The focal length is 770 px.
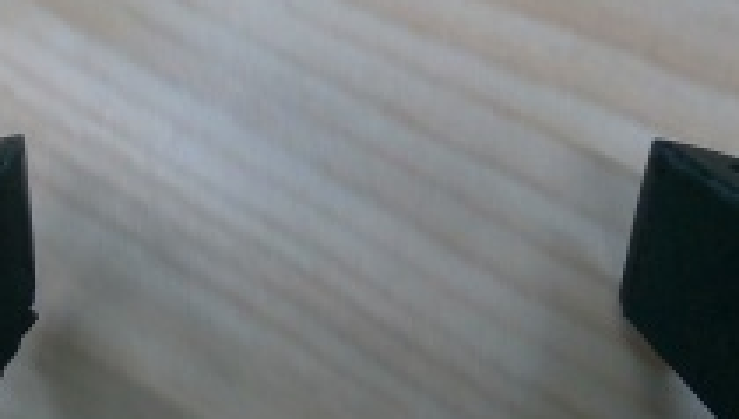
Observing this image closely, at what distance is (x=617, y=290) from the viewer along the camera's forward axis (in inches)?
4.38

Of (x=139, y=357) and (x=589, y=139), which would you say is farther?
(x=589, y=139)

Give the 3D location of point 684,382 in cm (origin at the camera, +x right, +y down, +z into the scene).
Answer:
(3.7, 2.0, 10.1)

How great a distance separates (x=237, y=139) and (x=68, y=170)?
1.03 inches

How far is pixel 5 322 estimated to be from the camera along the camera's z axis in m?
0.09

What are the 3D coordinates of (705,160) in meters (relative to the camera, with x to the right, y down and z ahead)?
(0.035, -0.006, 0.088)

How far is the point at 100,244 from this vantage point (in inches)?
4.19

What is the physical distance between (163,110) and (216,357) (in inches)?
1.58

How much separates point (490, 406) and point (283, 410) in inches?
1.04

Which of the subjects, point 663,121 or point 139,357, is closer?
point 139,357

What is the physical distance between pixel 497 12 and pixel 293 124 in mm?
40

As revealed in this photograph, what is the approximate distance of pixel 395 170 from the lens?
0.380 ft

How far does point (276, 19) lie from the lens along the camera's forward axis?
0.13 m

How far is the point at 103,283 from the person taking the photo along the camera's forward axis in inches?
4.10

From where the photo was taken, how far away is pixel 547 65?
0.414 ft

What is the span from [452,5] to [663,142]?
51 mm

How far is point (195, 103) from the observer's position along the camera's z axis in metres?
0.12

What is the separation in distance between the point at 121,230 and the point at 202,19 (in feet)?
0.13

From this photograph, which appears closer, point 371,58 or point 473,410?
point 473,410

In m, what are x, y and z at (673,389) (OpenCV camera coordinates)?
(0.038, 0.022, 0.106)

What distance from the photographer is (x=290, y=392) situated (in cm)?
10.1
